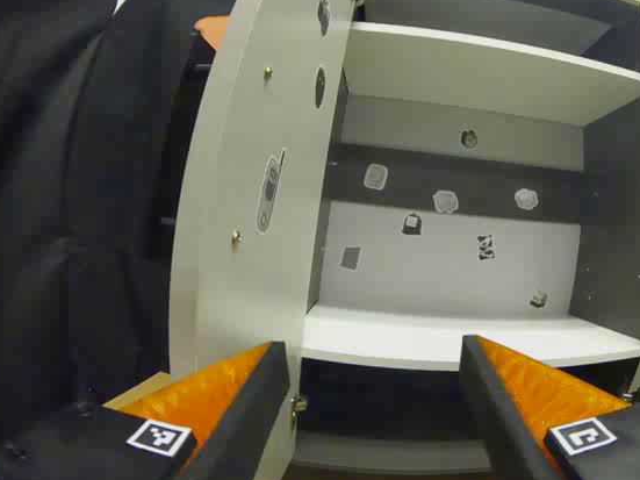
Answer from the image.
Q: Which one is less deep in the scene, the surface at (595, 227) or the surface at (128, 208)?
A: the surface at (595, 227)
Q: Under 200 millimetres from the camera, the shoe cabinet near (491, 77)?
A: no
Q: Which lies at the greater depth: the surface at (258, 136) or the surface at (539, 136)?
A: the surface at (539, 136)
